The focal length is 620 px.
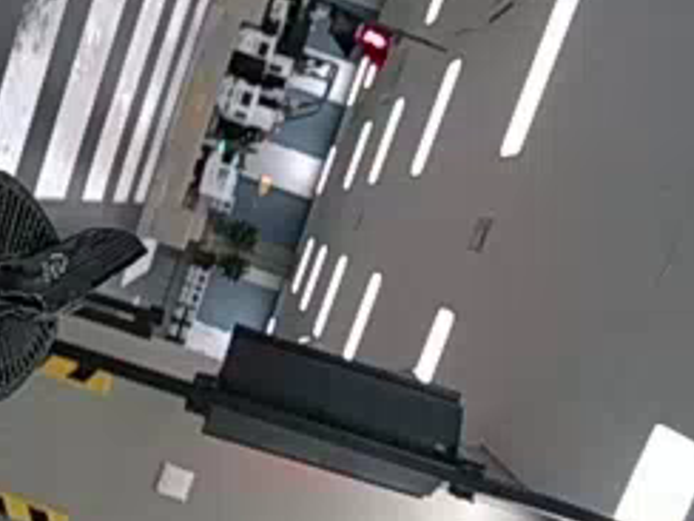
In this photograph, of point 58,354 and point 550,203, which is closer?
point 58,354

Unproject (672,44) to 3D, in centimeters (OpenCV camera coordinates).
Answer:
(148.1, -99.8, 313.9)

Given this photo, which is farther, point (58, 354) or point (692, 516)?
point (692, 516)

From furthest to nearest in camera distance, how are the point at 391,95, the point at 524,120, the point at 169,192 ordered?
the point at 391,95, the point at 169,192, the point at 524,120

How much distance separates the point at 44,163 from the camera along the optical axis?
2999mm

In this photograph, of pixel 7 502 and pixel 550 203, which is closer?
pixel 7 502

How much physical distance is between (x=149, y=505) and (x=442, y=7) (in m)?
7.625

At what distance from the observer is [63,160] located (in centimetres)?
328.9

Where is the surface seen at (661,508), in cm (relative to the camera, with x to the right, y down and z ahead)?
(102.5, 82.3, 217.3)

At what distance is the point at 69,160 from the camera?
133.87 inches

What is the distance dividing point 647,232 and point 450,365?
1687 millimetres

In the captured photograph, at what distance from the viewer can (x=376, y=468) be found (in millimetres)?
1785

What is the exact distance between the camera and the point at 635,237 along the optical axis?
2859mm

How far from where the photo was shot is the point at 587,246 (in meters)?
3.196

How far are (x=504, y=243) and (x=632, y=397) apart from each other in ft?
5.599

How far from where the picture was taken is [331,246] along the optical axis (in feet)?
32.219

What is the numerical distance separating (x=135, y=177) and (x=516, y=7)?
11.747 ft

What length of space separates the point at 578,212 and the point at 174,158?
4.665 m

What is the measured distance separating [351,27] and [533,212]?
12.011 ft

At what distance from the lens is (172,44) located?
5.080 meters

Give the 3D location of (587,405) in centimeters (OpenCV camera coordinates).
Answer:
(99.3, 61.5, 274.1)

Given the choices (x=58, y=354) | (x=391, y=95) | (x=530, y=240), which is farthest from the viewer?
(x=391, y=95)

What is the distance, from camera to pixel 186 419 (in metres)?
2.331
